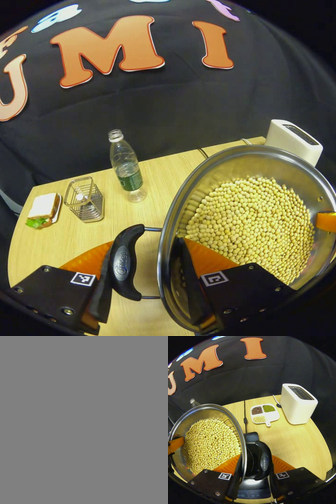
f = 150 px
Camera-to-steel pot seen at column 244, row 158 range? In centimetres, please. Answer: Around 19.4 cm
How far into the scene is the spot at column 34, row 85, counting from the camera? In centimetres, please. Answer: Around 24.6 cm
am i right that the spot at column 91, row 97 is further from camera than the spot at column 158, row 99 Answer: No
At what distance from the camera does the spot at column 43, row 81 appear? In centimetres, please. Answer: Around 25.1 cm
